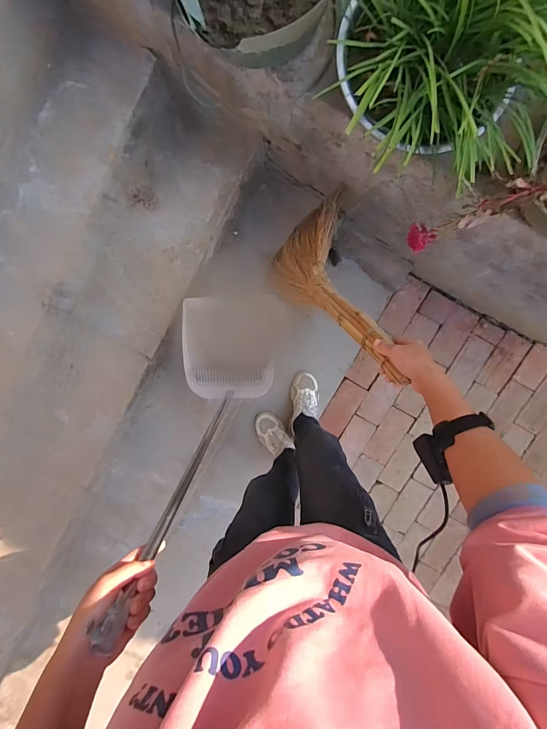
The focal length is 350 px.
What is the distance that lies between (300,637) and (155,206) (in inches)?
42.71

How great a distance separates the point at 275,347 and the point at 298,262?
38.4 cm

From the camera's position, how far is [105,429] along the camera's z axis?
3.748ft

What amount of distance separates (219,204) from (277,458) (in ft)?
2.74

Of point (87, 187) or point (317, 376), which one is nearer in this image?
point (87, 187)

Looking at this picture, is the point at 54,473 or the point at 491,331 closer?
the point at 54,473

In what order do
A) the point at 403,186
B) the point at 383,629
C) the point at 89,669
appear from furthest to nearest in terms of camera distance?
the point at 403,186, the point at 89,669, the point at 383,629

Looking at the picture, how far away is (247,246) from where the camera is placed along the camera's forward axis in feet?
3.84

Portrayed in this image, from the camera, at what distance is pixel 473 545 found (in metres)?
0.33

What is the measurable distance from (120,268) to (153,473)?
2.305ft

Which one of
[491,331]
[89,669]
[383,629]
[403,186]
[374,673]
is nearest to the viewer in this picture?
[374,673]

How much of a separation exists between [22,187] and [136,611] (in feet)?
3.33

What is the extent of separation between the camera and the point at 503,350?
1373mm

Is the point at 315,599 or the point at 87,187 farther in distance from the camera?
the point at 87,187

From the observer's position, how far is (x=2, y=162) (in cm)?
87.6

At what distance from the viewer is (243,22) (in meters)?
0.67

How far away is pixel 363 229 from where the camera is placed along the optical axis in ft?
3.98

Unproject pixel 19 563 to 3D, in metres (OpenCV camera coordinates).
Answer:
(-0.894, 0.701, 1.248)

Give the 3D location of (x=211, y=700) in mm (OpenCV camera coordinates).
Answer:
(-37, 202, 212)

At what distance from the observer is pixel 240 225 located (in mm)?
1156

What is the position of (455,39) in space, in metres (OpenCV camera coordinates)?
(0.291, -0.521, 0.567)

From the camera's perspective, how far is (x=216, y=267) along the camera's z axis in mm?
1134

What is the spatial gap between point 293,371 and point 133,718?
3.604 feet
